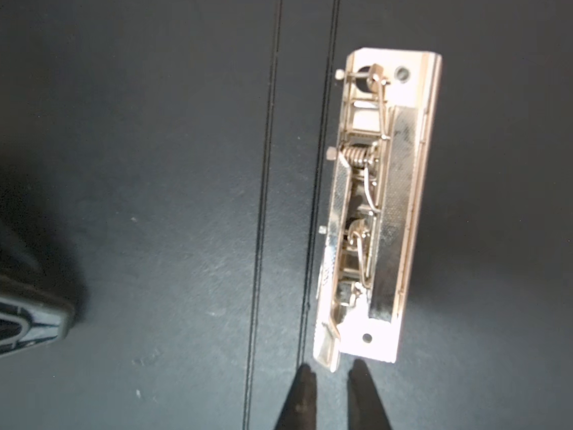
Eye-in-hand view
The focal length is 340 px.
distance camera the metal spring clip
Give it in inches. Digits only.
5.2
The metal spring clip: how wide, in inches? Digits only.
1.4
